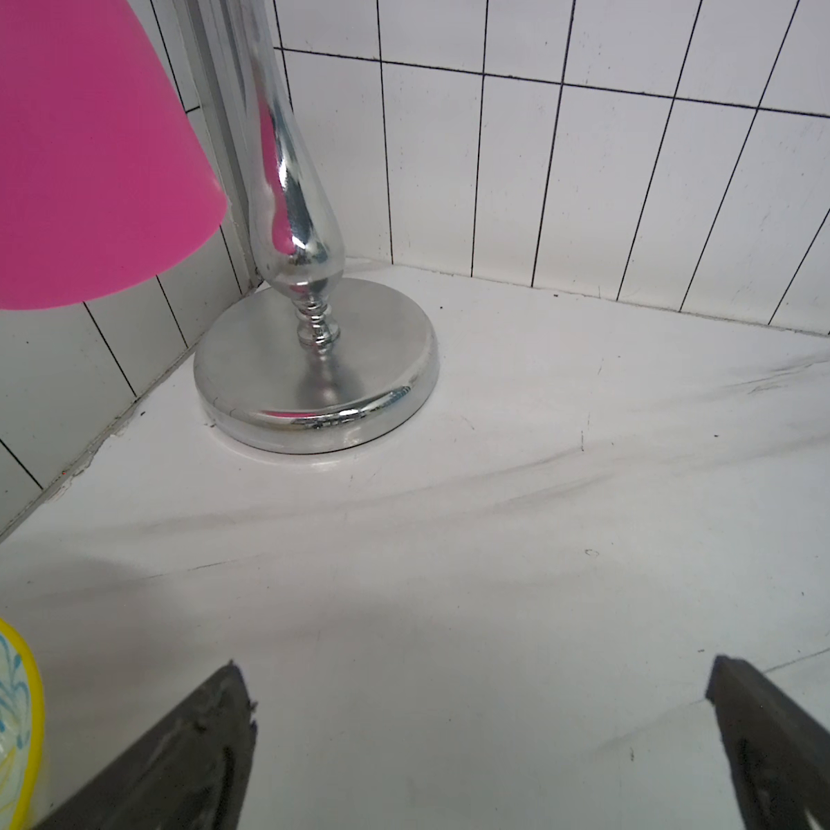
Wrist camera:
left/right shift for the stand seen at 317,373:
Left: 3.4 inches
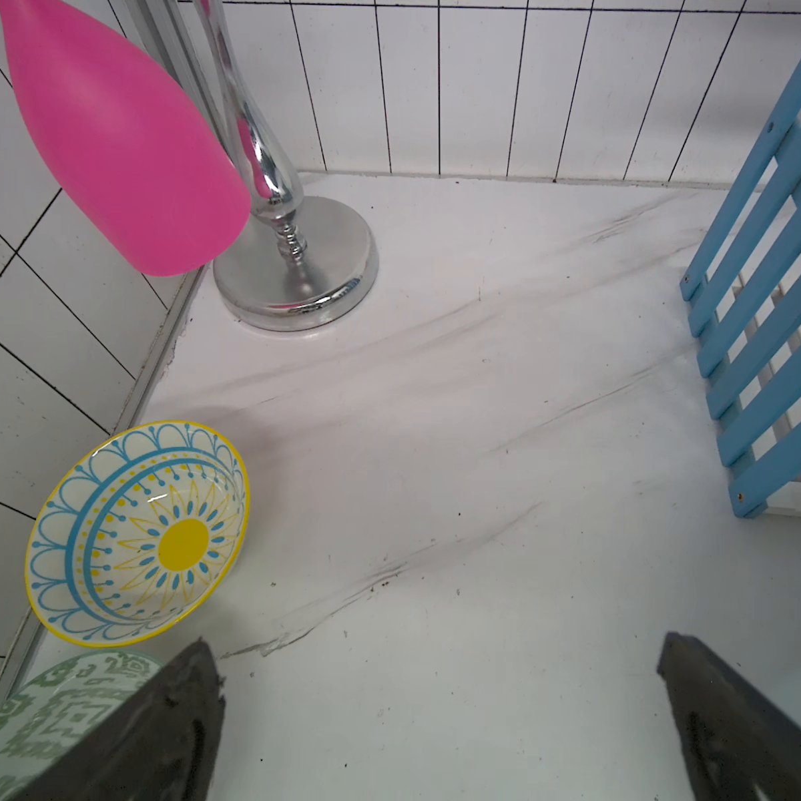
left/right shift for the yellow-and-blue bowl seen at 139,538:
Left: 7.6 inches
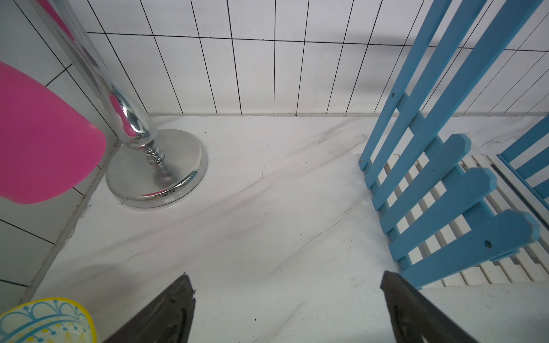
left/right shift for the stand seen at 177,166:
Left: 6.6 inches
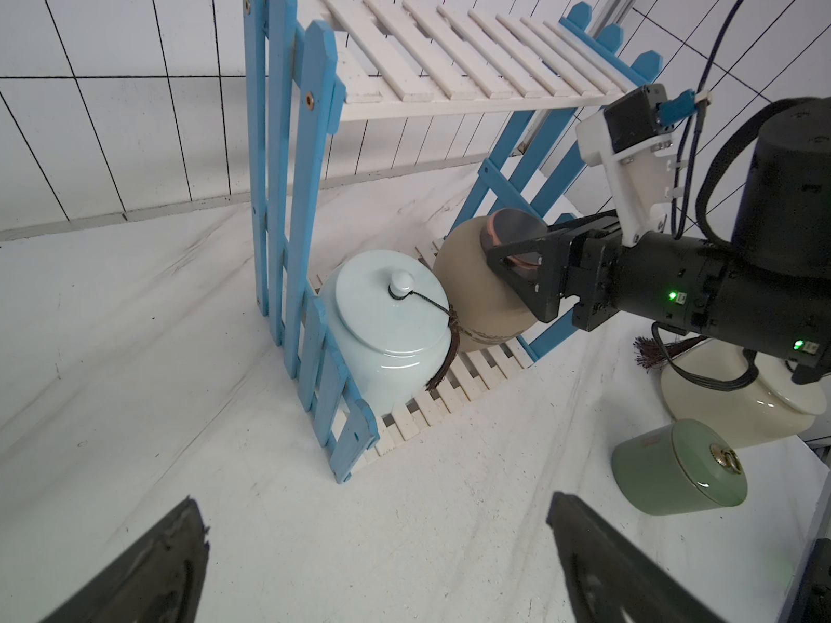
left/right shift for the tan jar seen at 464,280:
Right: 3.6 inches
